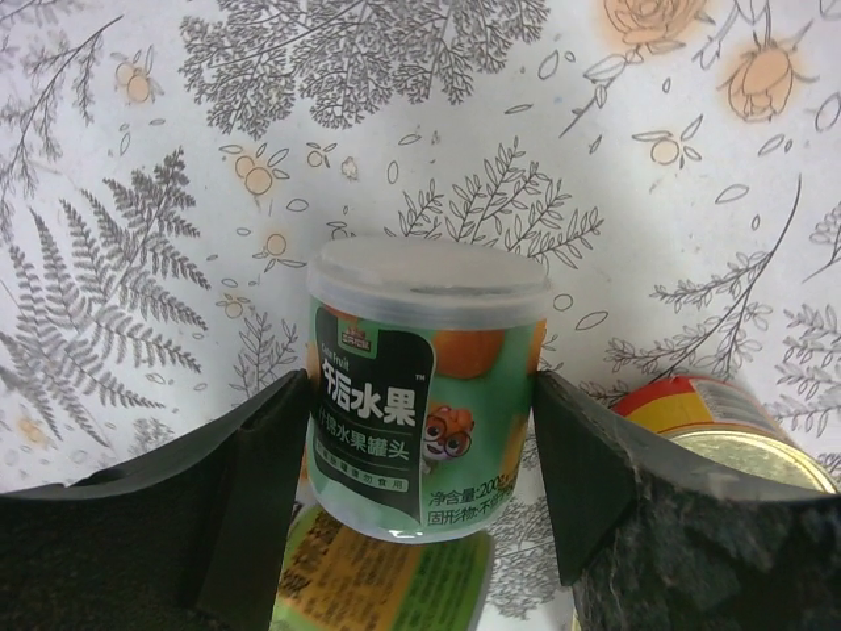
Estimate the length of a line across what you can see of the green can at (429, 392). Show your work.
True size ≈ 5.9 cm
Edges: (313, 381), (530, 402)
Size in pixels = √((530 − 313)² + (402 − 381)²) = 218 px
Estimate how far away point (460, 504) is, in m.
0.13
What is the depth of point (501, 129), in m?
0.17
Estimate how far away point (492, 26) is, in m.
0.16
